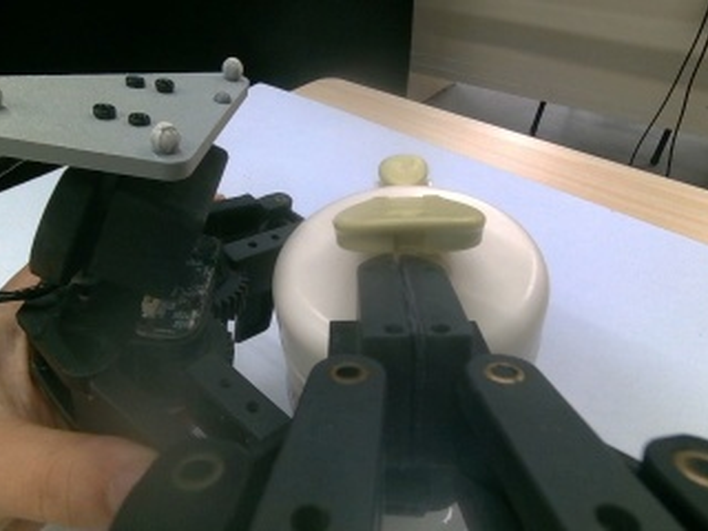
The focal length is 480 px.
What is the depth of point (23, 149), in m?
0.086
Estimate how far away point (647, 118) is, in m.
1.256
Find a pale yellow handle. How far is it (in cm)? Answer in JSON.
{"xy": [410, 224], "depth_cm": 9.9}
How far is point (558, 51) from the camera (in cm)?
129.8
